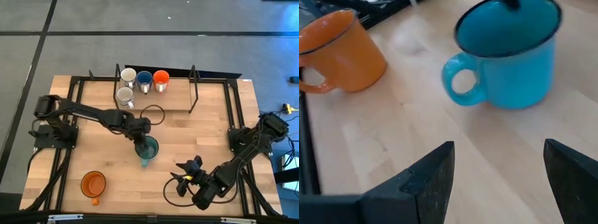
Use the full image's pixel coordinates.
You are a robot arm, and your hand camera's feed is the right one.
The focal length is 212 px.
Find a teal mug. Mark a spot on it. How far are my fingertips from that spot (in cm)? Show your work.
Where the fingertips would meet: at (500, 150), depth ≈ 10.9 cm
Teal mug: at (509, 59), depth ≈ 19.3 cm
Ahead = object depth - fingertip depth = 19.3 - 10.9 = 8.4 cm
Right of the fingertips ≈ 1.7 cm
Down from the fingertips ≈ -6.9 cm
Straight-line distance = √(ahead² + right² + down²) = √(8.4² + 1.7² + (-6.9)²) = 11.0 cm
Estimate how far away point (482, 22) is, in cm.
23.9
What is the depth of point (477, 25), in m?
0.235
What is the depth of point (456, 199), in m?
0.220
